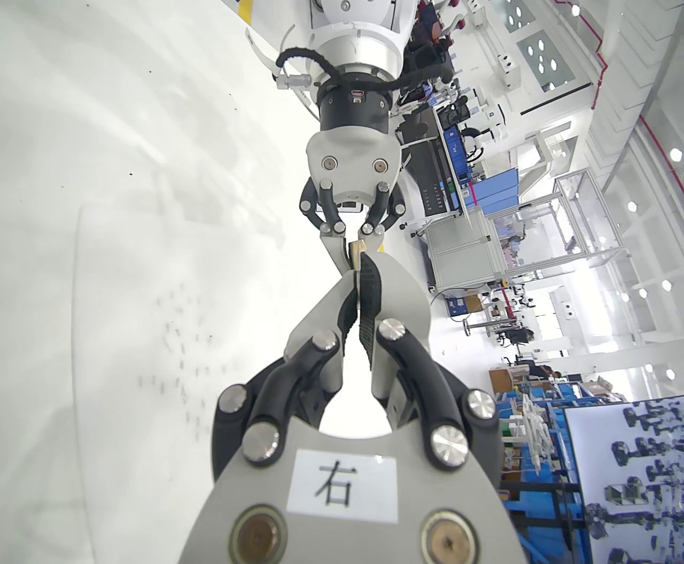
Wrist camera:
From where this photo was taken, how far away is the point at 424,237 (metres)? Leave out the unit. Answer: 3.81
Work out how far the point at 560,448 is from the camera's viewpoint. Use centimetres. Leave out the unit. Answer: 213
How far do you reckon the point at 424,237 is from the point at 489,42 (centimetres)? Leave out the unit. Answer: 509
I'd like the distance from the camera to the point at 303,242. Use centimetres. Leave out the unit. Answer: 42
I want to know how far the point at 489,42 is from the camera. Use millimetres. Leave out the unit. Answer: 5194
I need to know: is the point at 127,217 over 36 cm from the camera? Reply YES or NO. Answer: NO
